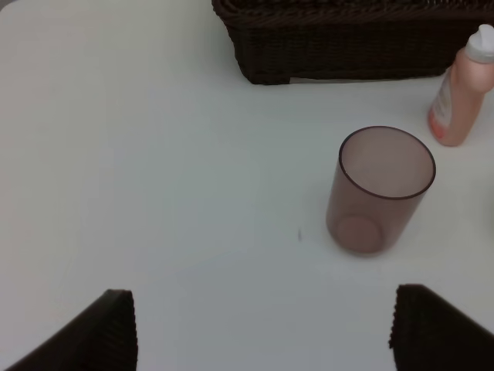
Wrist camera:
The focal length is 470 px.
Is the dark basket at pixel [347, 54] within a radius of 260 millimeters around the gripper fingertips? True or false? false
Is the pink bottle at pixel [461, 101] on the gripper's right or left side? Going by the photo, right.
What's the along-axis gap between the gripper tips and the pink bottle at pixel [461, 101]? Roughly 328 millimeters.
